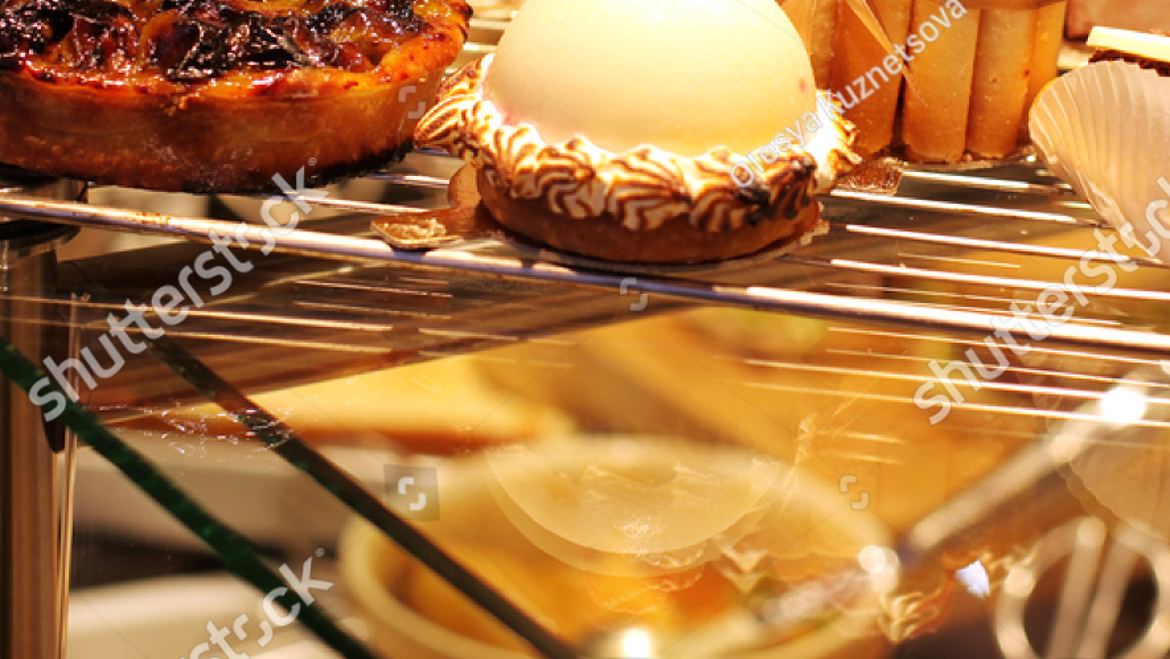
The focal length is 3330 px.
1. Range to the toasted meringue swirl at (640, 168) in inches? Just the number.
24.0
2. What's the camera's distance to the dessert on rack at (176, 45) in inches? Just the number.
25.0
3. Give the true size of the toasted meringue swirl at (640, 168) along its longest axis. Give it in inches. Just the number.
3.0
